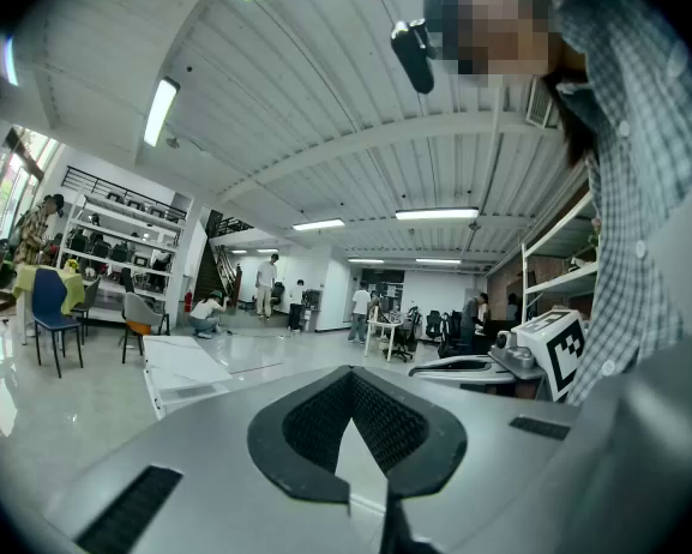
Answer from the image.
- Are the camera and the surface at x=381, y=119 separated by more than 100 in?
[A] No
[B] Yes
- A
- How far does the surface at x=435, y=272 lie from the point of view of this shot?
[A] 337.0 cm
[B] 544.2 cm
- B
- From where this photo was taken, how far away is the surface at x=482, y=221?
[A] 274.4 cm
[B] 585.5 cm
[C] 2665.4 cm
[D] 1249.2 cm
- A
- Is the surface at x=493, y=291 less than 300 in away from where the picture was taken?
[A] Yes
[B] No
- A
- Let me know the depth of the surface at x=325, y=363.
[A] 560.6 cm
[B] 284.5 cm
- B
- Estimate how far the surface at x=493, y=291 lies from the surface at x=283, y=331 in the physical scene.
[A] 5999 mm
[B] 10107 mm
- A
